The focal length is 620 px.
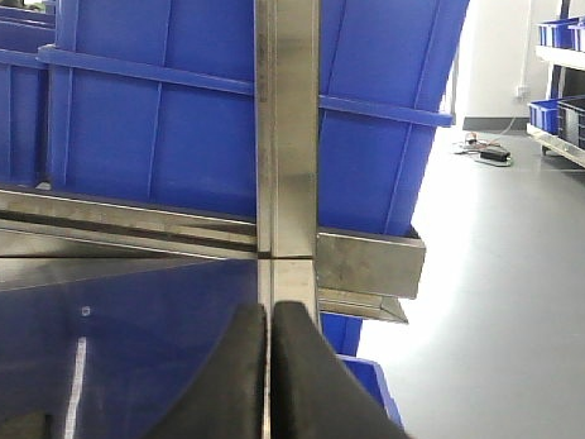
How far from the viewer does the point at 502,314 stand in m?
2.372

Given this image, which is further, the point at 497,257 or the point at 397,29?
the point at 497,257

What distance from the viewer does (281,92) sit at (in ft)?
1.998

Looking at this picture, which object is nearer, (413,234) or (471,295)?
(413,234)

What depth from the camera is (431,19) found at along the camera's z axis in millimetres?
682

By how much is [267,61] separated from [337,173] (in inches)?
7.29

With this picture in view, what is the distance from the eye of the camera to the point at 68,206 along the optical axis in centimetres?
69.5

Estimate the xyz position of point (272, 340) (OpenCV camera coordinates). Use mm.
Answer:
(-4, 21, 111)

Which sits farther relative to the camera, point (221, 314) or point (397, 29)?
point (397, 29)

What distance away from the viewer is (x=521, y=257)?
2.859m

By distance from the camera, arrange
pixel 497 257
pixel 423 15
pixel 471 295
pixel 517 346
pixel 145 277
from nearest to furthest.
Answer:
pixel 145 277
pixel 423 15
pixel 517 346
pixel 471 295
pixel 497 257

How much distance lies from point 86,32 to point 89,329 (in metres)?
0.345

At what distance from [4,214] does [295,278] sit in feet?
1.123

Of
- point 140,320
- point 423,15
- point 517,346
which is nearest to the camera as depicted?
point 140,320

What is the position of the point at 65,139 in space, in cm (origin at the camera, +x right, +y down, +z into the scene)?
(-26.6, -9.3, 72.0)

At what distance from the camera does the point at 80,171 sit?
0.732 meters

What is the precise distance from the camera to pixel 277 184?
2.102ft

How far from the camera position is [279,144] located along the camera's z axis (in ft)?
2.057

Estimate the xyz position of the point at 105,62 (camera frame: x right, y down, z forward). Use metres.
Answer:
(-0.205, -0.172, 0.673)

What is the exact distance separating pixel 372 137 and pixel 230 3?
21.9 centimetres

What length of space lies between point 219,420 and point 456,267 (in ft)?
9.079

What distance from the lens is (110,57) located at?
2.255ft

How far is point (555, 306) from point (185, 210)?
2.070 m
